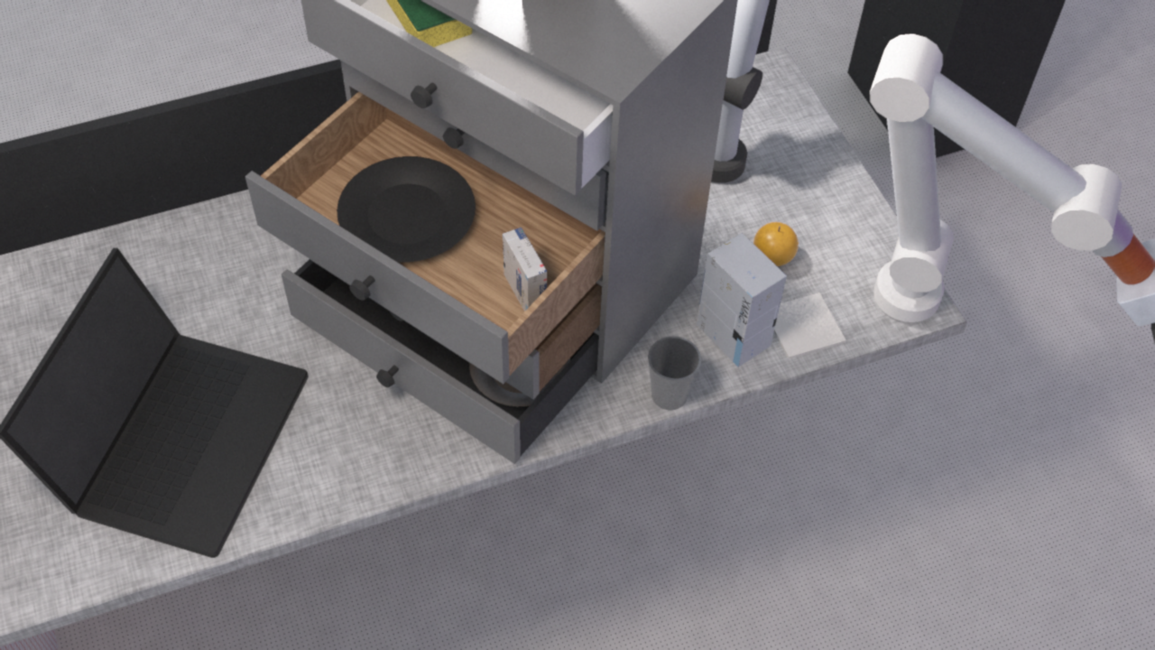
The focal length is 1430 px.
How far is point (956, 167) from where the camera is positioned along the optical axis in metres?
3.493

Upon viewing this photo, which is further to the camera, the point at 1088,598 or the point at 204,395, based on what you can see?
the point at 1088,598

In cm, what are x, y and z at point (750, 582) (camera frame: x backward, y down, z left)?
(-284.3, 51.1, -34.3)

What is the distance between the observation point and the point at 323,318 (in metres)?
2.003

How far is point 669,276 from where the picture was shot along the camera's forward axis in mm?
2033

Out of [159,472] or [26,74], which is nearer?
[159,472]

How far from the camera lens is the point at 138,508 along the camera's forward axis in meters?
1.882

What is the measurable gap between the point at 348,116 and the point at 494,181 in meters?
0.211

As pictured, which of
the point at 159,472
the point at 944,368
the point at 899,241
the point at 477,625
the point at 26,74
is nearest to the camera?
the point at 159,472

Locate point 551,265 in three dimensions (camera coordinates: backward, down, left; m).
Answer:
(-1.851, -0.076, 0.033)

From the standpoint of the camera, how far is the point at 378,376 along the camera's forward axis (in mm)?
1948

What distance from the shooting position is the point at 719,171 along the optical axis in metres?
2.223

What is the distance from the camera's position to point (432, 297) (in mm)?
1706

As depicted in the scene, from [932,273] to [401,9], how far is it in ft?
2.687

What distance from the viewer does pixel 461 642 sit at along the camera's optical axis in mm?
2757

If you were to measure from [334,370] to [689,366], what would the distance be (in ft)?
1.647

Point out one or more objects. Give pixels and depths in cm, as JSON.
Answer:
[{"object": "cup", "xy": [672, 366], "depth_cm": 200.5}, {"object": "tile", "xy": [807, 326], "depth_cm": 208.5}]

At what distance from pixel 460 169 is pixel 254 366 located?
40.6 cm
